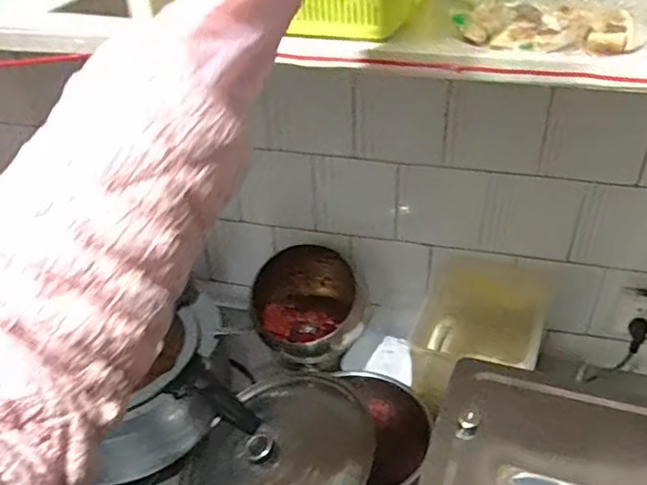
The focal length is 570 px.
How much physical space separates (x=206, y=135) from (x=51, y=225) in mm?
87

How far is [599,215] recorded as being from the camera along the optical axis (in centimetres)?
91.2

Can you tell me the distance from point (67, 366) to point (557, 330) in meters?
0.941

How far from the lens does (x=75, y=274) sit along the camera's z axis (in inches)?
11.49

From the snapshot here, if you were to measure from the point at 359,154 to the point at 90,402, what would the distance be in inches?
29.89

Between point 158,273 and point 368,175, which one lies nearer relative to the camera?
point 158,273

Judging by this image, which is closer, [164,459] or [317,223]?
[164,459]

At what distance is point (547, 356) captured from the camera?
104.4 cm

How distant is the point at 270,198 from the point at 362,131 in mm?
219

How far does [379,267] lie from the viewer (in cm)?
108.5

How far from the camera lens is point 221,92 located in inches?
12.20

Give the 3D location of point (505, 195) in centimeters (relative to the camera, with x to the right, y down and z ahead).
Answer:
(31.0, -7.6, 95.4)

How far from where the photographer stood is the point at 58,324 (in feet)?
0.950

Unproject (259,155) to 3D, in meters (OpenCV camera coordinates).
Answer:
(-0.107, -0.145, 1.020)

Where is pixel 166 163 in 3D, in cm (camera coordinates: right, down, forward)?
(-7.7, -3.8, 29.7)

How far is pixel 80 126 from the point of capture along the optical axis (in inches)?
11.71

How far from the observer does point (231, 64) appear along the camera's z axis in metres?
0.307

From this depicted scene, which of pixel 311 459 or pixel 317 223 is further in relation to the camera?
pixel 317 223

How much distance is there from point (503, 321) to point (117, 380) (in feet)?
2.787

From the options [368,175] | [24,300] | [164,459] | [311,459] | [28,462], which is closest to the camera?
[28,462]

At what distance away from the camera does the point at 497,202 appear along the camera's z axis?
3.161 feet

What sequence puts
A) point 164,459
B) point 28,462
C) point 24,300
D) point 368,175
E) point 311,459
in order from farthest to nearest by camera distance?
point 368,175
point 164,459
point 311,459
point 24,300
point 28,462
